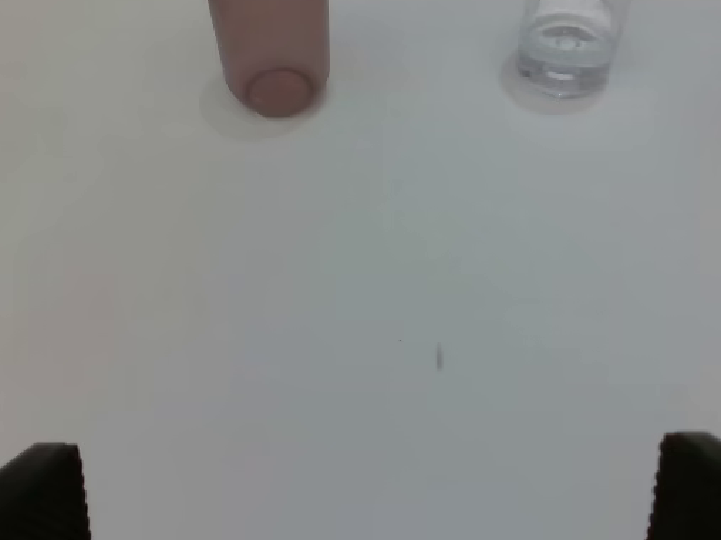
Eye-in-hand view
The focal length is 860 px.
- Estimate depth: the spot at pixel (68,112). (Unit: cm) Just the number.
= 52.1
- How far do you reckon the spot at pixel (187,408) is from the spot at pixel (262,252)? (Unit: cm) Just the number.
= 9.6
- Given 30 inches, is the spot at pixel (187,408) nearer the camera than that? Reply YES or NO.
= YES.
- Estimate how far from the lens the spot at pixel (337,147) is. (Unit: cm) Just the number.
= 49.7
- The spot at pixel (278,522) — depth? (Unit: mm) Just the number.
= 356
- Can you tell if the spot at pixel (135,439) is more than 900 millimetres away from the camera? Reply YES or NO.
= NO.
